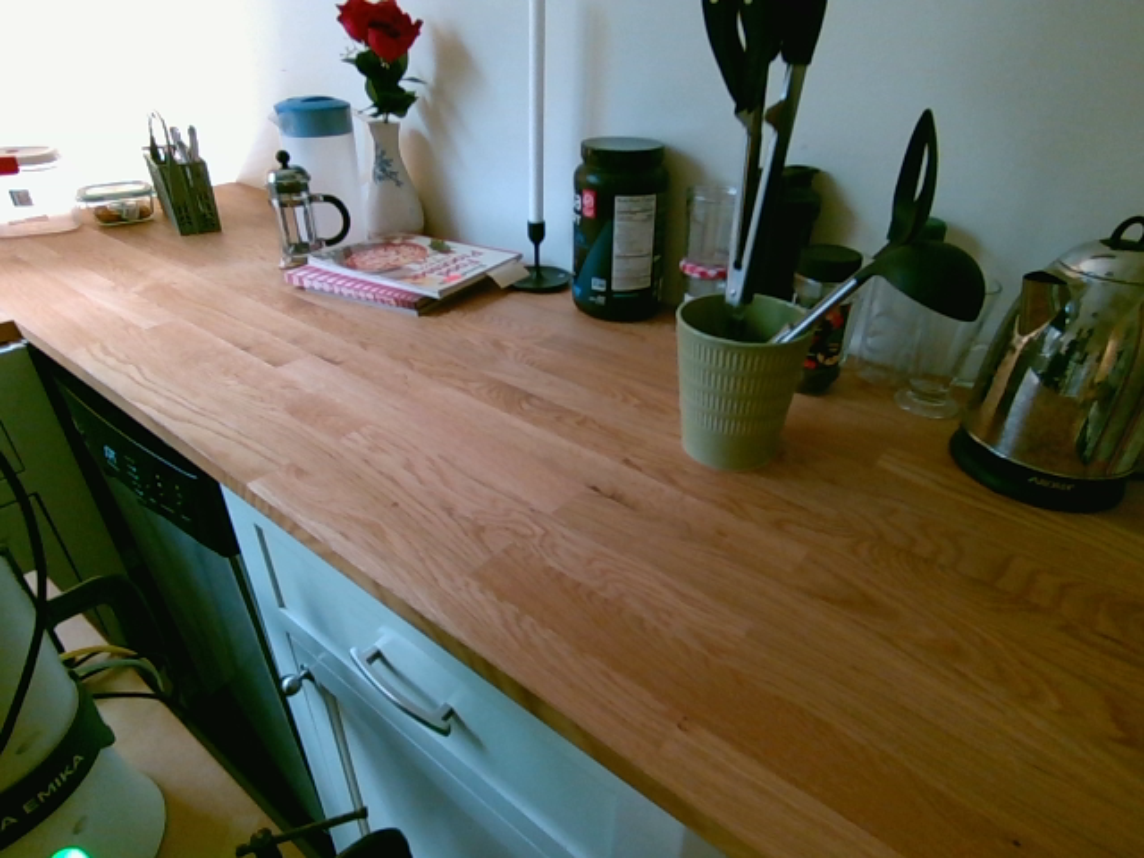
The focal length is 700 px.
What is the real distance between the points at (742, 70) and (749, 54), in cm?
1.5
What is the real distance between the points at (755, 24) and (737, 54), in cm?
3.1
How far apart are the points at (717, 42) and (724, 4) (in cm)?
2.9
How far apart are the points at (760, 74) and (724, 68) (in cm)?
2.8
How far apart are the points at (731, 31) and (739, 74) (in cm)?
3.5
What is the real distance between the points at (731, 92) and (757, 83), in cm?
2.1
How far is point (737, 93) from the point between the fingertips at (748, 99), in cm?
1.5
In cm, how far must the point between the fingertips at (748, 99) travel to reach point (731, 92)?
1.7
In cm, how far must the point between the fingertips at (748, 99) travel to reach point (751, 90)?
2.1
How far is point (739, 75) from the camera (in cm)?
55.0
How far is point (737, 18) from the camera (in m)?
0.51
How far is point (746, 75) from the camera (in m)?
0.54
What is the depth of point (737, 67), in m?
0.54
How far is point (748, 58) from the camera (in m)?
0.53
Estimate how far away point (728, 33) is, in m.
0.53
